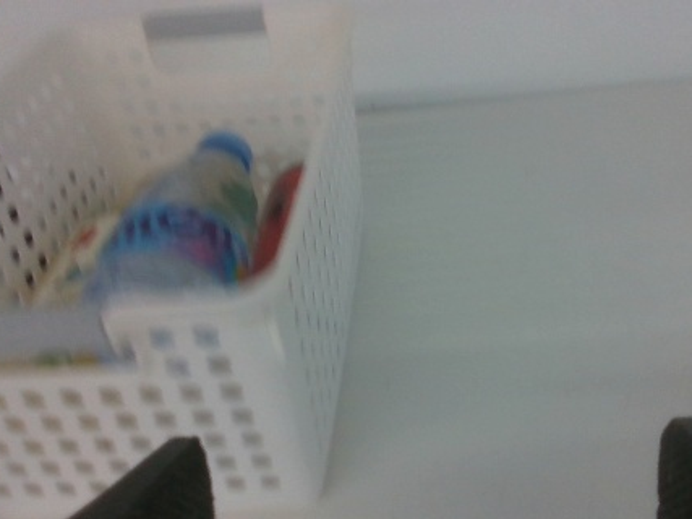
Operator: The dustbin @ (315, 307), left or right of the fingertips, and how much, in centimeters? Number only. Positive means left.
Robot: 5.1
Operator: Fingertips to the pale yellowish bottle @ (64, 268): how far, in centimeters? Number only.
Robot: 37.3
Operator: Say the depth of the dustbin @ (315, 307). (in centimeters) Number only.
Robot: 33.0
